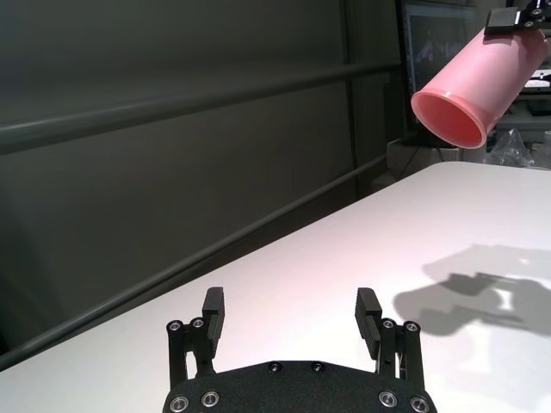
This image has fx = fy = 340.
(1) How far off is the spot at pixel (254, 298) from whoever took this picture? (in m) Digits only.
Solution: 0.416
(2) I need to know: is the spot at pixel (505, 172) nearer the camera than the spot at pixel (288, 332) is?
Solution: no
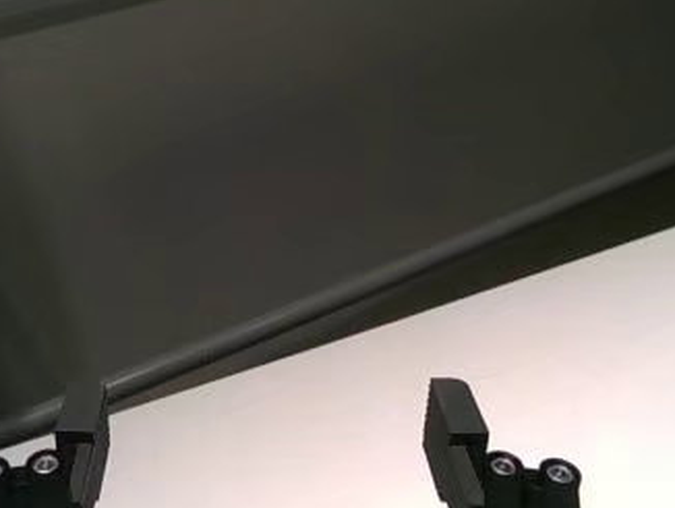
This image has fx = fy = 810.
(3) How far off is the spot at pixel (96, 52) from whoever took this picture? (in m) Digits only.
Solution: 0.809
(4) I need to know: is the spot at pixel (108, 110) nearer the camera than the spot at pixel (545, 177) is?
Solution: yes
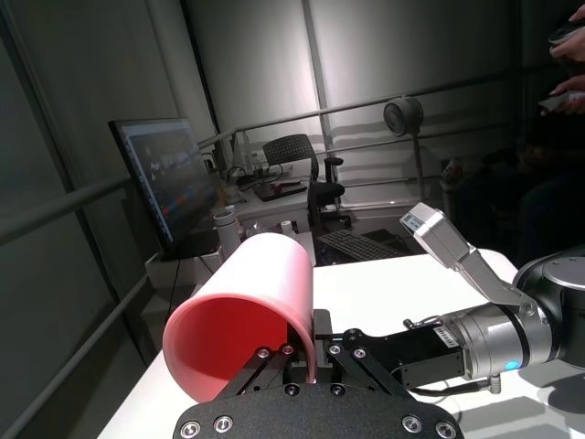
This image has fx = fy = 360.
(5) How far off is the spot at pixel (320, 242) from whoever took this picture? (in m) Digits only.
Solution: 1.373
